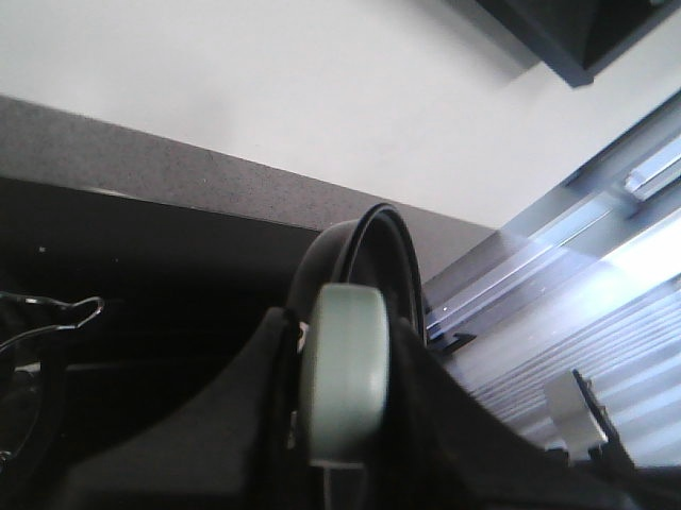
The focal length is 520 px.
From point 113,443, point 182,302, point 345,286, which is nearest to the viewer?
point 345,286

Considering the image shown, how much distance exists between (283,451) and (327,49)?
1.678ft

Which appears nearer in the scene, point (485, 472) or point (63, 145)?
point (485, 472)

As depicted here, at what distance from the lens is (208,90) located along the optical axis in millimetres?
540

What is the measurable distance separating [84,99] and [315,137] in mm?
267

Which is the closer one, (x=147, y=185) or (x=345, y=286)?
(x=345, y=286)

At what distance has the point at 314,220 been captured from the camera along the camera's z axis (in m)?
0.674

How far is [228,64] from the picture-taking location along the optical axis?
521 mm

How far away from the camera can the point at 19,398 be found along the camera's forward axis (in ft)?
1.006

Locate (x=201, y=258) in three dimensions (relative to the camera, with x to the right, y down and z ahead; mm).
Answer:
(-132, 26, 494)

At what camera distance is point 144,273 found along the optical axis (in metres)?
0.439

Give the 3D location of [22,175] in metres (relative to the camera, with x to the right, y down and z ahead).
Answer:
(-0.258, -0.045, 0.427)

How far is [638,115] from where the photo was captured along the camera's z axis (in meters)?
0.903

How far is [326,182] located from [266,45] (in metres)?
0.266

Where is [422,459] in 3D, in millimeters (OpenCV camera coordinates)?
(12, 32, 75)

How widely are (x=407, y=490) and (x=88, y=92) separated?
51.0 centimetres

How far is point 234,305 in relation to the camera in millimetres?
481

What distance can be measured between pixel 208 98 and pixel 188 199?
0.108m

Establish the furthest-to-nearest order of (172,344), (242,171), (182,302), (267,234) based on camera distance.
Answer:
(242,171), (267,234), (182,302), (172,344)

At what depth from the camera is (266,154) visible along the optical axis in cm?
65.8

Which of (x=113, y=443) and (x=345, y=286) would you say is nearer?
(x=345, y=286)

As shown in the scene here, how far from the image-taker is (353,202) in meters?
0.777

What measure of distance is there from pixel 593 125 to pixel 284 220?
22.56 inches
